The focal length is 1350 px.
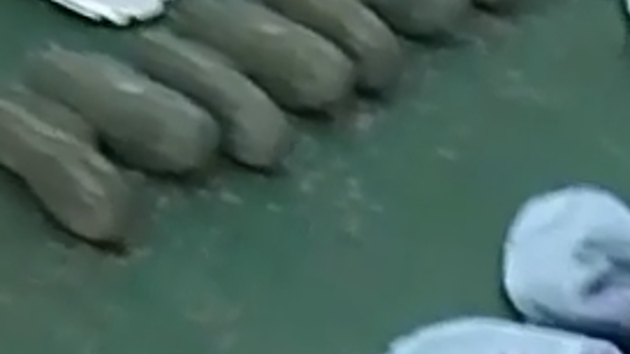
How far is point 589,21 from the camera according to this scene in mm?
1171

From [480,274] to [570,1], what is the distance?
35.3cm

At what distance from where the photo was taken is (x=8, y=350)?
84.9 centimetres

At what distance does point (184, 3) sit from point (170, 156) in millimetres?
170

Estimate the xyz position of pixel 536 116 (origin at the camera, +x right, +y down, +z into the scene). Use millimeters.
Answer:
(173, -47, 1066)

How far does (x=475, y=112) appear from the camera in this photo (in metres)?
1.06

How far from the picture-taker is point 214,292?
894 millimetres

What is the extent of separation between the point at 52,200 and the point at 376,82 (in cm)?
26.9

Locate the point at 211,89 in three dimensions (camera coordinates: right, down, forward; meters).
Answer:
(-0.077, -0.065, 1.004)

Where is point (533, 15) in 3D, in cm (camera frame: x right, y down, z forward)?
(18.7, -13.9, 116.6)

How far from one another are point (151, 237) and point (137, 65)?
155mm

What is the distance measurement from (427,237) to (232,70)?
199mm

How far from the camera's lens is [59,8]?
1083 millimetres

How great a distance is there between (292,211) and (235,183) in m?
0.05

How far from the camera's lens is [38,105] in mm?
997

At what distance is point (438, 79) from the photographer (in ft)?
3.60

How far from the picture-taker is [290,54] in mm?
1021

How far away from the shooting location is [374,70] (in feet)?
3.35
